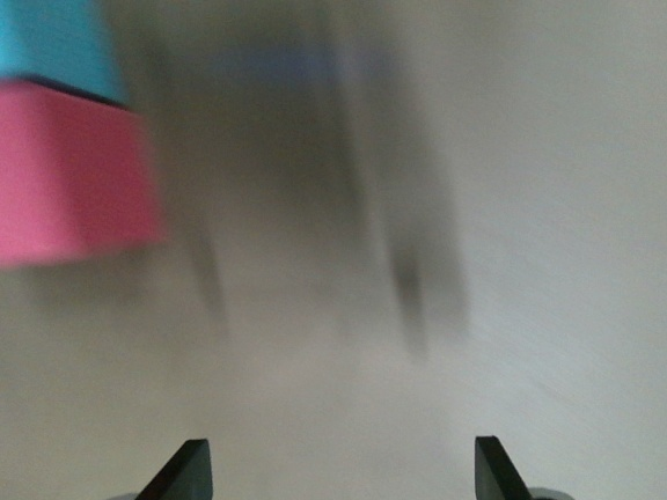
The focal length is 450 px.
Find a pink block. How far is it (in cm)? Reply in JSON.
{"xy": [78, 197], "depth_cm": 16.2}
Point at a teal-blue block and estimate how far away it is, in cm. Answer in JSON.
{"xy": [52, 39], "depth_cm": 16.6}
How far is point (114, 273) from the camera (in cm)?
22.0
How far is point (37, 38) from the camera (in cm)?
15.9
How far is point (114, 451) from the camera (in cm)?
24.2
